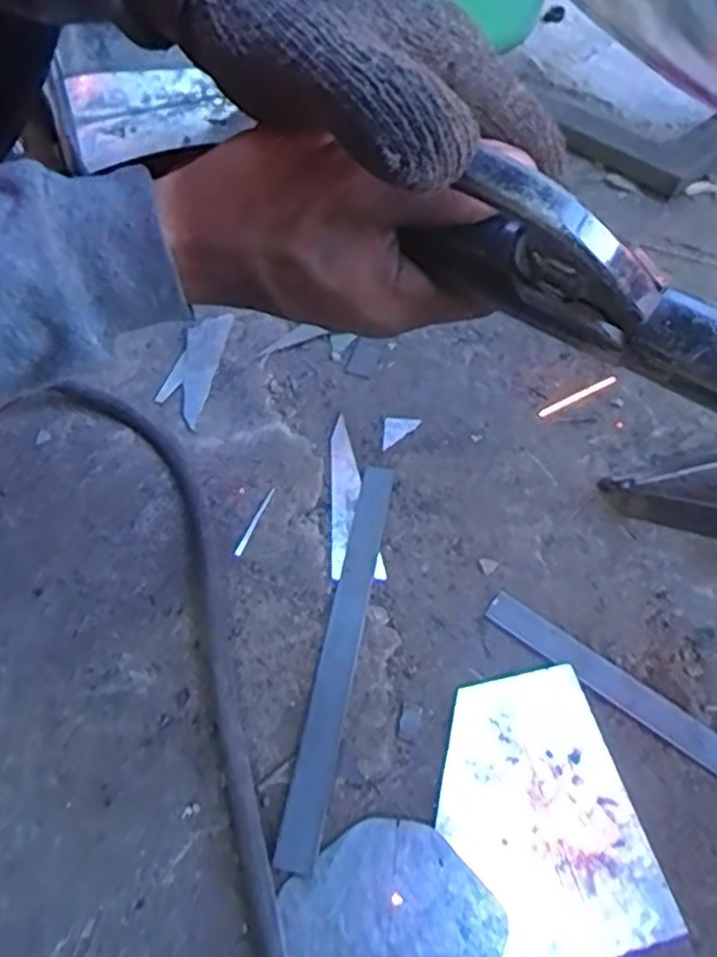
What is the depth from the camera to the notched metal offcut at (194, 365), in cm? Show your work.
Edge pixels: (232, 314), (185, 425)
Real size across the line of sight ~ 10.6 cm
Size in pixels = sqrt((232 - 185)**2 + (425 - 314)**2) = 121 px
Focal length ~ 740 px
Distance = focal length * real size / size in pixels = 740 * 10.6 / 121 = 64.8 cm
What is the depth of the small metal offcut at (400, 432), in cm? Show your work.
Edge pixels: (382, 424), (421, 424)
Real size across the line of sight ~ 3.2 cm
Size in pixels = 421 - 382 = 39 px
Distance = focal length * real size / size in pixels = 740 * 3.2 / 39 = 60.7 cm
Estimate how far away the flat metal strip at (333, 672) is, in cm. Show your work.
Edge pixels: (381, 467), (290, 874)
Real size across the line of sight ~ 28.0 cm
Size in pixels = sqrt((381 - 290)**2 + (874 - 467)**2) = 417 px
Distance = focal length * real size / size in pixels = 740 * 28.0 / 417 = 49.7 cm
